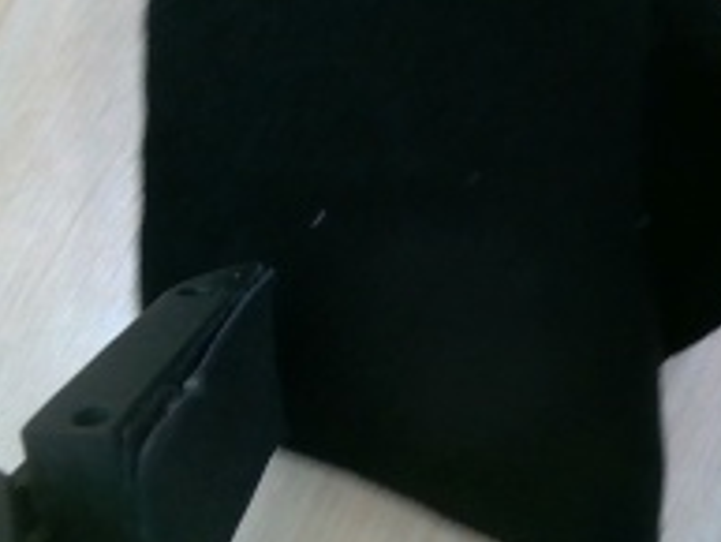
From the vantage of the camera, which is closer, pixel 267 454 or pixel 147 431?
pixel 147 431

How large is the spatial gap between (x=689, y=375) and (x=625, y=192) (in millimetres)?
39

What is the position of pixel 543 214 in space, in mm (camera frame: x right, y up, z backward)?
(31, 10, -135)

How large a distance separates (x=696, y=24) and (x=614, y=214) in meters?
0.04

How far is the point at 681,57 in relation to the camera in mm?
139

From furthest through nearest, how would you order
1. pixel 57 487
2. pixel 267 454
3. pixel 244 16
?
pixel 244 16 → pixel 267 454 → pixel 57 487

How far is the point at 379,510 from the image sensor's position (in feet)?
0.49

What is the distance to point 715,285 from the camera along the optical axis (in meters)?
0.14

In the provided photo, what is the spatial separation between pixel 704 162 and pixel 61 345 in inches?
4.65

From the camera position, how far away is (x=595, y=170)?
135 mm

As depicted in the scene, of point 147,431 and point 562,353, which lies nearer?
point 147,431

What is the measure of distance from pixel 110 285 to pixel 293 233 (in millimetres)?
35

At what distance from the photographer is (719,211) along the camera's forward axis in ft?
0.47

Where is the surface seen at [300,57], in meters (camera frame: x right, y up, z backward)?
(-0.009, 0.034, -0.132)

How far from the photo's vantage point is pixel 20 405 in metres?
0.15

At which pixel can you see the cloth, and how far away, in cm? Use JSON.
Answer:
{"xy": [446, 143], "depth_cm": 13.3}

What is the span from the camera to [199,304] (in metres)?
0.09

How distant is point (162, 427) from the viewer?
0.239ft
